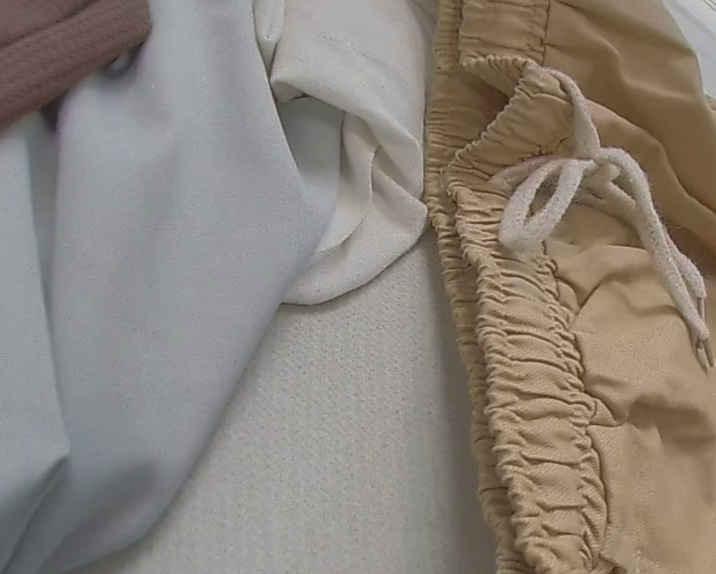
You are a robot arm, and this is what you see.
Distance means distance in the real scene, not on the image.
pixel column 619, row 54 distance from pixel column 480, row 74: 4.9 cm
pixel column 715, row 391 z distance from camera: 13.1 cm
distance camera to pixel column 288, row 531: 9.3 cm
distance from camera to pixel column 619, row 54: 13.5 cm
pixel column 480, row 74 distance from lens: 13.9 cm
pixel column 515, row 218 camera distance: 12.2 cm
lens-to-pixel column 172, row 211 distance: 10.3 cm
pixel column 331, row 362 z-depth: 12.0 cm
